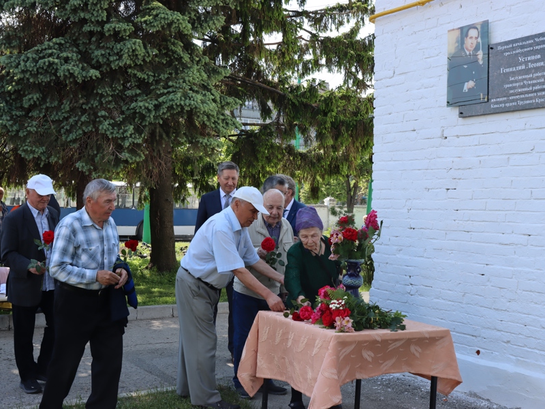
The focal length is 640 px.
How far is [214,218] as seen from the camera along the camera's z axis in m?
5.10

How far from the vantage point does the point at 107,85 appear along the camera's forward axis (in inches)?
414

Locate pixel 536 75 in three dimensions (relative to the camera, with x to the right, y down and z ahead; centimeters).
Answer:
(216, -106, 522)

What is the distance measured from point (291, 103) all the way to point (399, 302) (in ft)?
26.6

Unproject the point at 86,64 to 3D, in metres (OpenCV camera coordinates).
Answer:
(-3.00, -2.26, 10.35)

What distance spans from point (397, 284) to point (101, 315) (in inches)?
121

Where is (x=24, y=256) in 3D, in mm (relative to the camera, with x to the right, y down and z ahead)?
(-2282, 479, 5910)

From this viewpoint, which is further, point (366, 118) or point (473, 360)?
point (366, 118)

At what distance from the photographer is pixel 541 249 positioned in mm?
5201

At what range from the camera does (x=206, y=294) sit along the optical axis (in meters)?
5.18

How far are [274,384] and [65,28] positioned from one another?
26.2 feet

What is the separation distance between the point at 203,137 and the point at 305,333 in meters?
7.32

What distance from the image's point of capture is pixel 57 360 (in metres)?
4.59

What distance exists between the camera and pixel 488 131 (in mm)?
5654

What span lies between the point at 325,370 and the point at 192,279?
1.68m

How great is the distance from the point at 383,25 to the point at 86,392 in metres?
4.69

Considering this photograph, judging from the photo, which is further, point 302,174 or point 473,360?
point 302,174

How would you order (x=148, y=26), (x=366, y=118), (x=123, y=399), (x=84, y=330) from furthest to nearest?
(x=366, y=118), (x=148, y=26), (x=123, y=399), (x=84, y=330)

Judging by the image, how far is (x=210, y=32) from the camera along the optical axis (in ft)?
43.1

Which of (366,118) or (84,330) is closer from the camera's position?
(84,330)

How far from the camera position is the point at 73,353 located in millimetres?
4626

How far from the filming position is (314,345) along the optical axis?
4075 millimetres

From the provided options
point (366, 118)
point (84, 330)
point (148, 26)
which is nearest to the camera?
point (84, 330)
